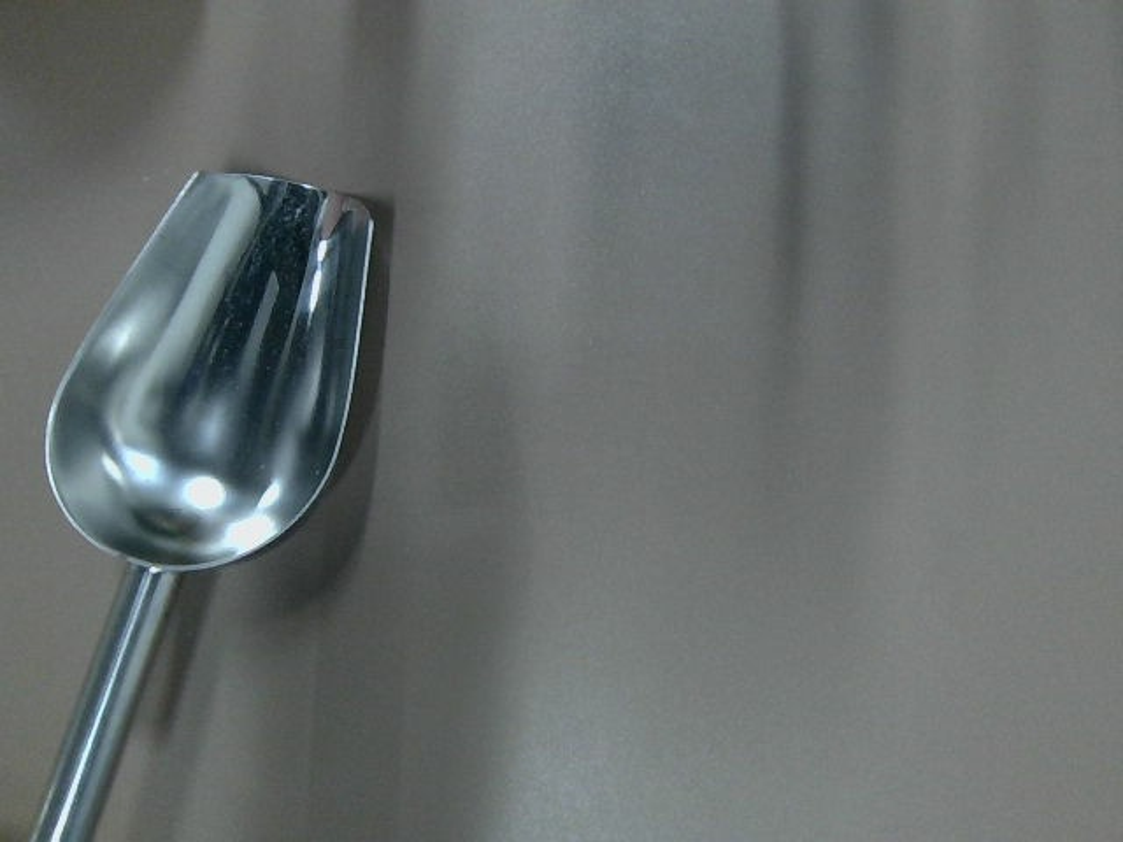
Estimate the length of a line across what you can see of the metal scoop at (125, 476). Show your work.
Real size ≈ 7.4 cm
Opposite edges: (47, 426), (248, 555)
Size in pixels = √((248 − 47)² + (555 − 426)²) = 239 px
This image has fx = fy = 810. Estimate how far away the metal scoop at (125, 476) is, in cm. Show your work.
Distance from the camera = focal length × real size / size in pixels = 810 × 7.4 / 239 = 25.1 cm
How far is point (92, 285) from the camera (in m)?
0.298
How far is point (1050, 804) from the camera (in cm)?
27.4
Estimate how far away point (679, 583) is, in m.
0.281
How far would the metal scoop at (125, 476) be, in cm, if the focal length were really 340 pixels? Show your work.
Distance from the camera = focal length × real size / size in pixels = 340 × 7.4 / 239 = 10.5 cm
